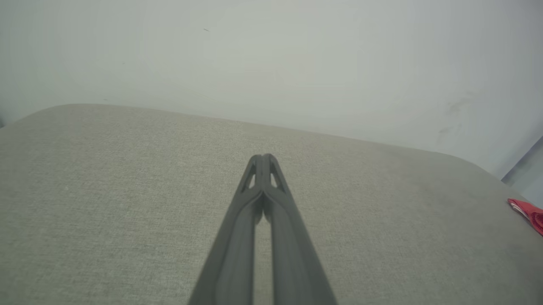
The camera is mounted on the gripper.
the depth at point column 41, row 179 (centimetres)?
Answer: 22.5 cm
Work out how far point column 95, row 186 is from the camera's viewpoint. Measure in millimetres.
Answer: 230 mm
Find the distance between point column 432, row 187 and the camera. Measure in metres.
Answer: 0.374 m
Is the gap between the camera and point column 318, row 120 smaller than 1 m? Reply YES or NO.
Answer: YES
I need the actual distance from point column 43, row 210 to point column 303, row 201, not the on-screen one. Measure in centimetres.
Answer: 28.2 cm
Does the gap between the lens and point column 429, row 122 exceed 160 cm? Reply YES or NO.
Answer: NO
